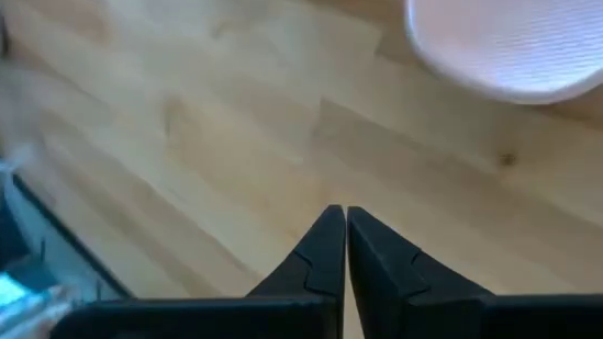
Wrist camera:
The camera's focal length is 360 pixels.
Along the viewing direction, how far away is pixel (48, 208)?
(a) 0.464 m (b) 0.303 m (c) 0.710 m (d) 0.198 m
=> (a) 0.464 m
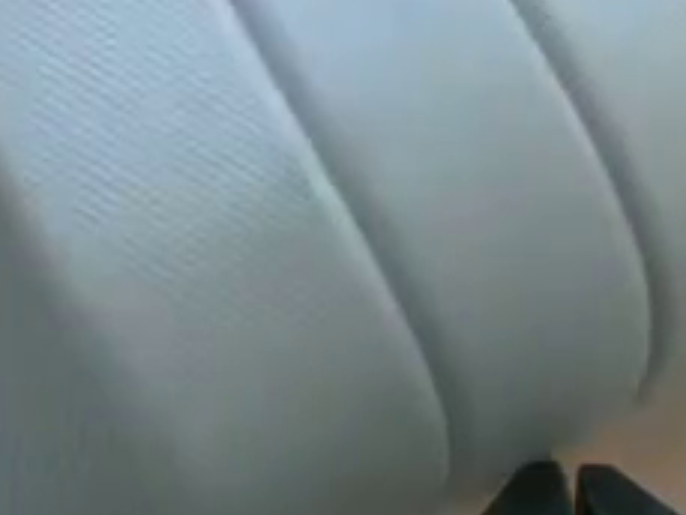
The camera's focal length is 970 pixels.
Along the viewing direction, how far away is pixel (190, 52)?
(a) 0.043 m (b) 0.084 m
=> (b) 0.084 m
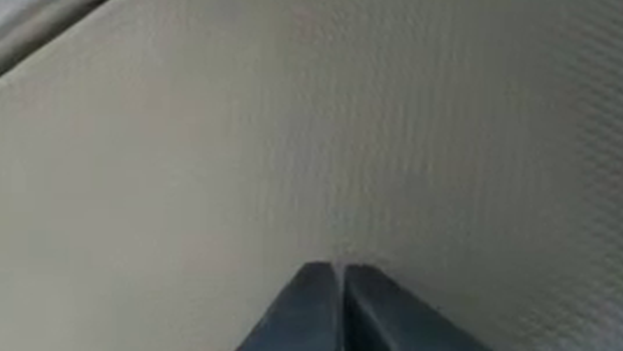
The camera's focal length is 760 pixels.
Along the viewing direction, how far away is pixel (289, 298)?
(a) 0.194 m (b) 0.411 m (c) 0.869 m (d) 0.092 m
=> (d) 0.092 m
